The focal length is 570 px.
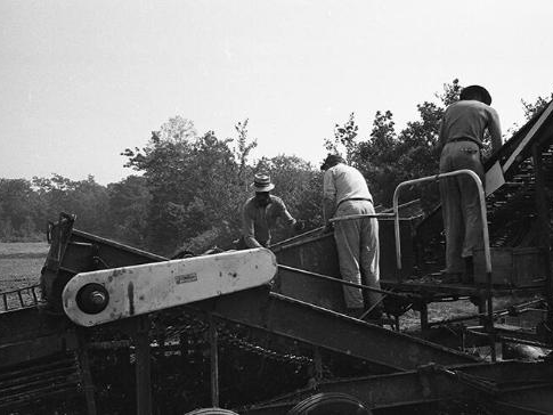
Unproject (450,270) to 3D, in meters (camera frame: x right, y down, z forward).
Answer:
(1.69, 0.61, 5.50)

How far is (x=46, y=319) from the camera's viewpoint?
393 cm

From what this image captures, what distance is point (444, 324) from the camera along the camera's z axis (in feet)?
20.2

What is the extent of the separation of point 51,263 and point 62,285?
16 cm

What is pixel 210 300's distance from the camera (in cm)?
394

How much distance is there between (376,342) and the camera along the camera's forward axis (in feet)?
13.9

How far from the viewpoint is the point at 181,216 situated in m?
48.9

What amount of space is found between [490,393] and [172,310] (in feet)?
7.89

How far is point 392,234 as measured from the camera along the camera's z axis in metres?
6.94

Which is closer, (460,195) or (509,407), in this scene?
(509,407)

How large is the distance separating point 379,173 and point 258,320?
20.8 metres

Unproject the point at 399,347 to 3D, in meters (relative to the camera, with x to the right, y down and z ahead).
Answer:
(0.92, 1.05, 4.27)

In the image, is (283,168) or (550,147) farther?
(283,168)

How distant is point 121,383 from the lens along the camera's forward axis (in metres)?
5.17

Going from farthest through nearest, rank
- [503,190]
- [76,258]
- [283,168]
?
[283,168], [503,190], [76,258]

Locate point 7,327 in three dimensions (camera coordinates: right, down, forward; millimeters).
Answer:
(-1794, 803, 3901)

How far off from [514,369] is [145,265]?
288 centimetres

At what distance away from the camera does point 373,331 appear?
422 cm

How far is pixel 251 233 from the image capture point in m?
7.80

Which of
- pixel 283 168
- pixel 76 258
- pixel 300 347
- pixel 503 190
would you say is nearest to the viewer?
pixel 76 258

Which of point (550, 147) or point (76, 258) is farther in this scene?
point (550, 147)

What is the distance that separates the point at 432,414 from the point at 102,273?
2.77 metres

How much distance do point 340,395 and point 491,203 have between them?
344 cm
